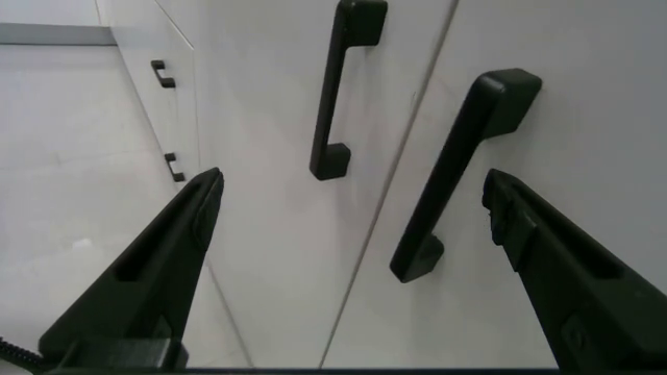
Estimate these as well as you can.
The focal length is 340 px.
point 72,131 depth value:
44.8 inches
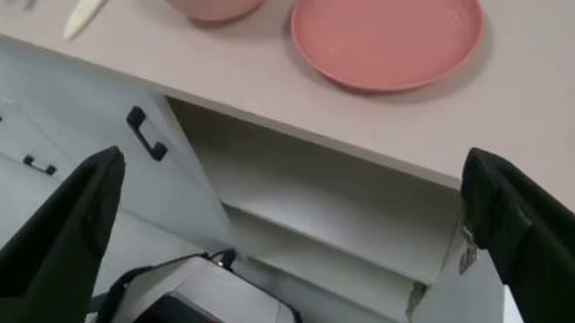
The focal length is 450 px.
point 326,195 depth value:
29.3 inches
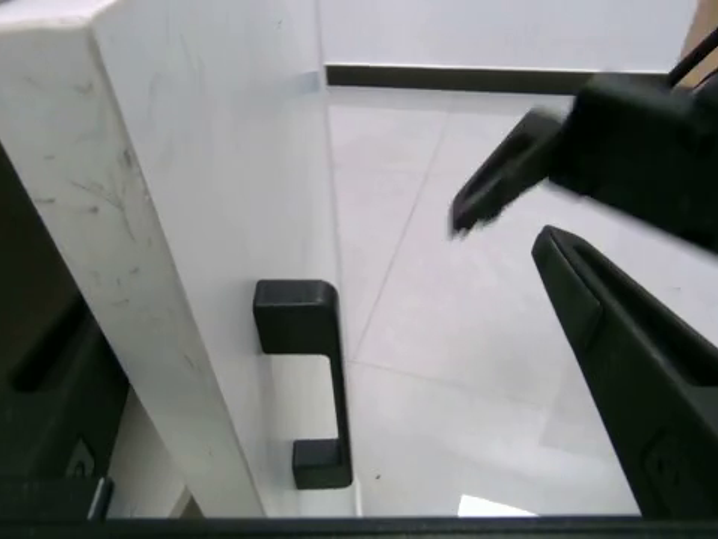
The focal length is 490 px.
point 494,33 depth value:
59.6 inches
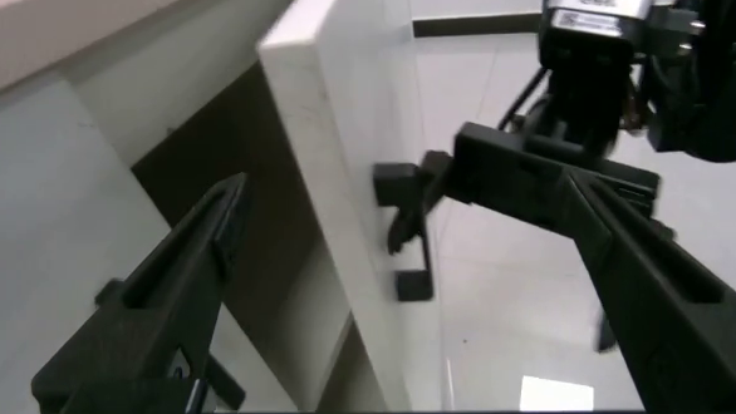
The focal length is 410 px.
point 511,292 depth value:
35.2 inches
